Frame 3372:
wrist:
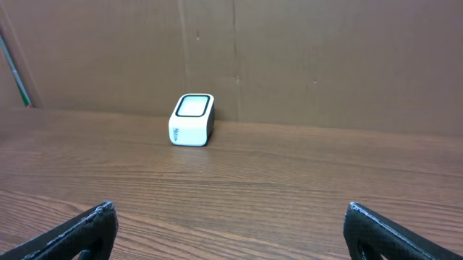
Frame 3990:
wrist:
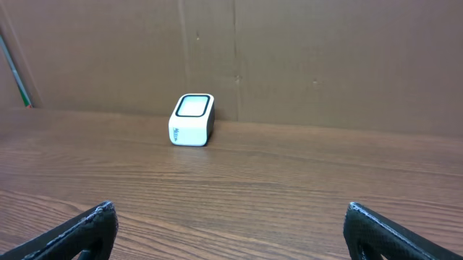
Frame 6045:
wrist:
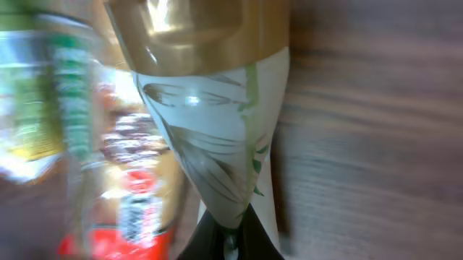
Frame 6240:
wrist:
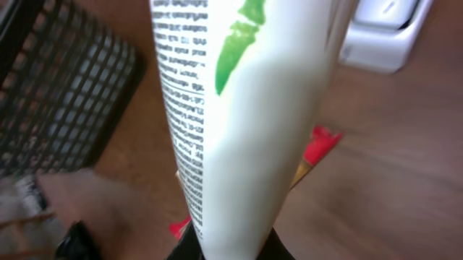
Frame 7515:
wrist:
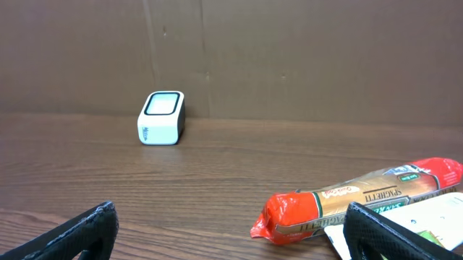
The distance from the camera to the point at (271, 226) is 0.266 metres.
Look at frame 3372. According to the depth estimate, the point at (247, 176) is 0.428 metres from the camera.
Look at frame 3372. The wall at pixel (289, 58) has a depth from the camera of 0.555 metres.
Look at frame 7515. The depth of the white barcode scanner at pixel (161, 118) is 0.510 metres.
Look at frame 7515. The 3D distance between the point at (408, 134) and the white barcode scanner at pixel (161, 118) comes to 0.556 metres.
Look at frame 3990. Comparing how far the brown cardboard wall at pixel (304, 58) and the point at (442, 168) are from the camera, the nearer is the point at (442, 168).
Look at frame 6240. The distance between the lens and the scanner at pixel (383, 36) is 0.293 metres.
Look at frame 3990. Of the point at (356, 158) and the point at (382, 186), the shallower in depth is the point at (382, 186).
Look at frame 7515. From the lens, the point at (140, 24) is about 0.582 metres away.
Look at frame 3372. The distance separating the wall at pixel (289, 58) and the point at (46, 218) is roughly 0.557 metres.
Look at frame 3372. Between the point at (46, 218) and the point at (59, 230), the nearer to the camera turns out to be the point at (59, 230).
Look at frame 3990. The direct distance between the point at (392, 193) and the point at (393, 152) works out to 0.142 metres.
